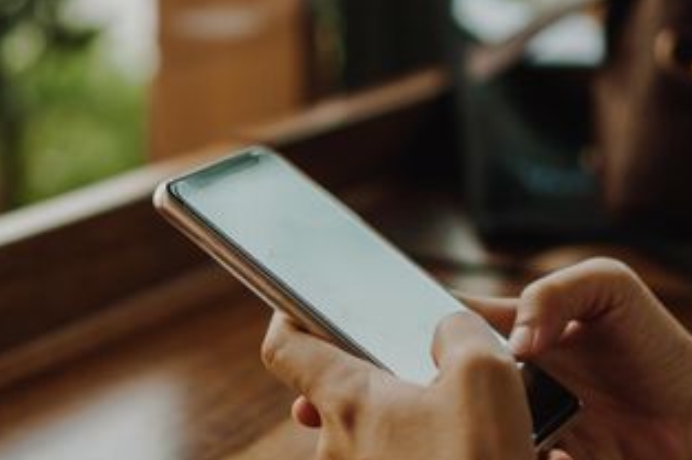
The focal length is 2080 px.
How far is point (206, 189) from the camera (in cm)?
61.4
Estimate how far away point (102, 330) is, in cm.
79.1
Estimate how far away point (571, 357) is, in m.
0.640
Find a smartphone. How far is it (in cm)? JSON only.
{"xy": [328, 268], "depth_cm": 62.4}
